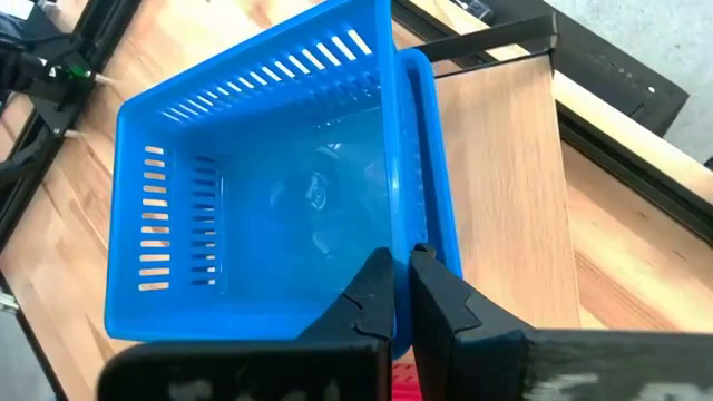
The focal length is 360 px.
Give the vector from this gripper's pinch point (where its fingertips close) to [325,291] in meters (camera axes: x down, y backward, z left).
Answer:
(0.031, -0.091, 0.031)

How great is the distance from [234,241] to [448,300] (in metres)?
0.190

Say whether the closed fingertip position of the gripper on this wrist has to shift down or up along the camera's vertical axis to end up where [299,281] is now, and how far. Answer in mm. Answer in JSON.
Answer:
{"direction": "down", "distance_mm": 28}

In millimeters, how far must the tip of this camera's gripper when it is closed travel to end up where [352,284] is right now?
32

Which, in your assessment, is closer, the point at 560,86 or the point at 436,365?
the point at 436,365

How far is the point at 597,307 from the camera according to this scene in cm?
30.1

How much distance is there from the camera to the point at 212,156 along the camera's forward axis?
0.241 m

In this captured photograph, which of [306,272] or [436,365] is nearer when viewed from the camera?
[436,365]

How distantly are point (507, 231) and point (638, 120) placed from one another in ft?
1.830

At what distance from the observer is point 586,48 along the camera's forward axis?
0.622m

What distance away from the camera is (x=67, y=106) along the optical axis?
1.815 feet

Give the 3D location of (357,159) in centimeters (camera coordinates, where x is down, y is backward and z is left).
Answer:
(-2.3, -19.9, 0.3)

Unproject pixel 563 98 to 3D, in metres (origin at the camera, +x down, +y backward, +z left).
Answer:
(-0.088, -0.306, -0.171)

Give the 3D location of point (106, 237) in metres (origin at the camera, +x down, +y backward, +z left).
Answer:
(0.055, -0.538, 0.386)

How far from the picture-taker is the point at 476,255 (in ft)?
0.654

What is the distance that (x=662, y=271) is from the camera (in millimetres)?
285

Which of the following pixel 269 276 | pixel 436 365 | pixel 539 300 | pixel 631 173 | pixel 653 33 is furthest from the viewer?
pixel 653 33

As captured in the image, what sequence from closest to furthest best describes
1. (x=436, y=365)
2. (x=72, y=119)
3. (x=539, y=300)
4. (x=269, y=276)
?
(x=436, y=365) < (x=539, y=300) < (x=269, y=276) < (x=72, y=119)

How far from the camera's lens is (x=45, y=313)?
58.8 cm

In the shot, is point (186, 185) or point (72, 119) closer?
point (186, 185)

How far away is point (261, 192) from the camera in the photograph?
0.227 metres

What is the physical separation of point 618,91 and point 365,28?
0.630 meters

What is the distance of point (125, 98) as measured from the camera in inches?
21.04

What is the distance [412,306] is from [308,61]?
127 millimetres

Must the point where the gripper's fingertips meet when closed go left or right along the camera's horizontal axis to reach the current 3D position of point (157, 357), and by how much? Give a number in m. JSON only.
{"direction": "left", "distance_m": 0.030}

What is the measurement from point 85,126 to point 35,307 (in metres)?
0.319

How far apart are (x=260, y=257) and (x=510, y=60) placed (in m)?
0.184
